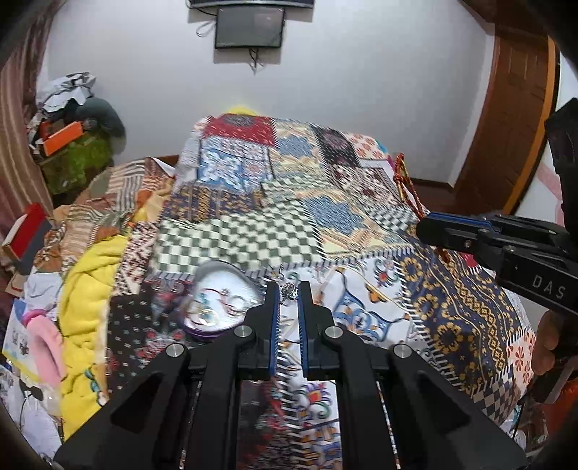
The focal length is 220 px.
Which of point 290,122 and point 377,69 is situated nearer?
point 290,122

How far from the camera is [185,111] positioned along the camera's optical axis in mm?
1190

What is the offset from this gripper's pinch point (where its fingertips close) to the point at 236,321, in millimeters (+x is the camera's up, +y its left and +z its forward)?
(-61, 57, 91)

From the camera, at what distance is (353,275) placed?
28.8 cm

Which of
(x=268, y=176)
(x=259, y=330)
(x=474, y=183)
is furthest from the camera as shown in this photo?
(x=474, y=183)

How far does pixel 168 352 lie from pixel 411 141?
6.688 feet

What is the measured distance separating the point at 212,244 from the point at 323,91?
1382 millimetres

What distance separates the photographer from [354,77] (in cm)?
118.8

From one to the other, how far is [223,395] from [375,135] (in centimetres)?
181.9

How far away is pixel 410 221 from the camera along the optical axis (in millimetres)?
415

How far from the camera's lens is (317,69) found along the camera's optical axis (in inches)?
44.81

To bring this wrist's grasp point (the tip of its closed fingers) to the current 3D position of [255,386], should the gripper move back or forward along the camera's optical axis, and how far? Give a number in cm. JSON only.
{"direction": "forward", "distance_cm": 5.6}

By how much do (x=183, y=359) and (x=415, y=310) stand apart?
31.7 centimetres

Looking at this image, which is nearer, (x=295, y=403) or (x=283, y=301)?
(x=295, y=403)

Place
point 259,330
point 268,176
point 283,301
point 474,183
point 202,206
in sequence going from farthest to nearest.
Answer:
point 474,183 → point 268,176 → point 202,206 → point 283,301 → point 259,330

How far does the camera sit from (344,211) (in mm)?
425

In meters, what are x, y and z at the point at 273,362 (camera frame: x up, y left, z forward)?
(-0.047, 0.006, 0.070)

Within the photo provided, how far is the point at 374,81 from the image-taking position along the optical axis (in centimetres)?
120.8

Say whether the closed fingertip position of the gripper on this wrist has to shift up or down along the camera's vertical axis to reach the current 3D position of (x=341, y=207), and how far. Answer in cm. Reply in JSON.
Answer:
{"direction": "up", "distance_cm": 8.7}

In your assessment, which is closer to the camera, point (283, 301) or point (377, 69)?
point (283, 301)

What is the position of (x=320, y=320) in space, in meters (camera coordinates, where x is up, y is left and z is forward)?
(-0.037, -0.013, 0.088)

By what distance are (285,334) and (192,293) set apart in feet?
0.397

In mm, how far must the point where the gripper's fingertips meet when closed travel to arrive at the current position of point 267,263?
170

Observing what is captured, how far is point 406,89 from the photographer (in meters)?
1.246

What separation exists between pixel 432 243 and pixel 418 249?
26.4cm

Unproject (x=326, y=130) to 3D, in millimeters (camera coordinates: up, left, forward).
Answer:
(390, -139, 779)

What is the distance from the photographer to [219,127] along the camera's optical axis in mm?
633
